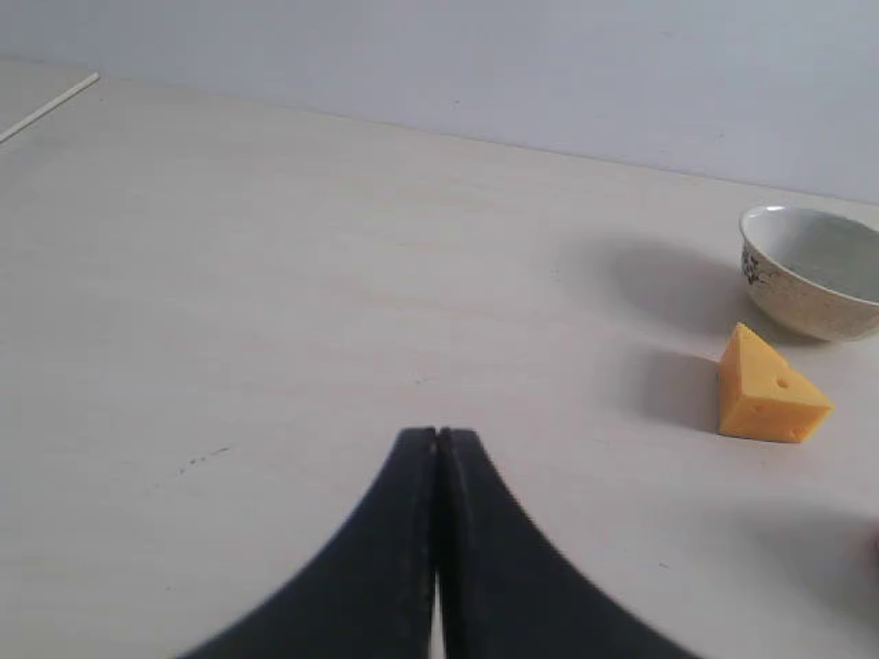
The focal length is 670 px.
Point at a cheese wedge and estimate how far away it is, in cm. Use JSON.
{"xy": [769, 389], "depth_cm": 35.1}
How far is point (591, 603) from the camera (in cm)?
6.9
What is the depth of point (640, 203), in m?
0.599
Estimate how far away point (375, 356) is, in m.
0.394
